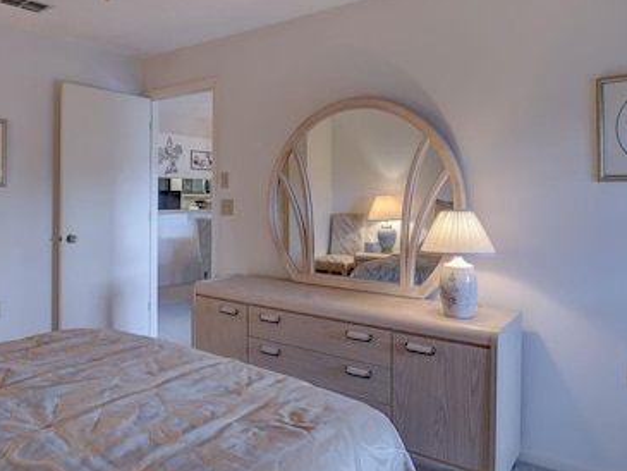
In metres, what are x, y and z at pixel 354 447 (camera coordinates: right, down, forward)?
(0.09, 0.51, 1.32)

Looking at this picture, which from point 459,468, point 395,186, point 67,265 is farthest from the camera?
point 67,265

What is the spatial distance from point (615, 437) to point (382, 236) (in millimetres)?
1300

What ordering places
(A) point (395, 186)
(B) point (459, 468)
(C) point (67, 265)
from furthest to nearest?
1. (C) point (67, 265)
2. (A) point (395, 186)
3. (B) point (459, 468)

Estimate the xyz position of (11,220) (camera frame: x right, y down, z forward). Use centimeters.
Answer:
(-202, -10, 325)

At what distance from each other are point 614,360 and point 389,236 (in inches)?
43.0

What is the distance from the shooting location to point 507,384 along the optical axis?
2.31 m

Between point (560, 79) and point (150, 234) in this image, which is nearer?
point (560, 79)

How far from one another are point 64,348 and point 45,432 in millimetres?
705

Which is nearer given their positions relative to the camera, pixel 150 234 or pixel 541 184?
pixel 541 184

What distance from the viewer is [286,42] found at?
3211 mm

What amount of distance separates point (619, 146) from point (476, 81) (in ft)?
2.23

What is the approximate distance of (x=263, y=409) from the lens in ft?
4.60

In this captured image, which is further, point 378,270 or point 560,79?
point 378,270

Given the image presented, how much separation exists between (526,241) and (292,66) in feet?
5.54

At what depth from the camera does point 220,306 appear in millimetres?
2931

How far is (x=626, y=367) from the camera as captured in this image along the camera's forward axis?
7.74 ft

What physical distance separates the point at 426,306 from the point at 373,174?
0.76m

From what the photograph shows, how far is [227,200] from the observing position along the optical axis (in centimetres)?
355

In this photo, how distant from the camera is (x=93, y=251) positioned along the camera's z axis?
3.63 m

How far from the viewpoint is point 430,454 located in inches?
92.3

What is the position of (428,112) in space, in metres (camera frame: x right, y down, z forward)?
(0.59, -0.65, 2.74)

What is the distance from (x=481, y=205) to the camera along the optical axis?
263 centimetres
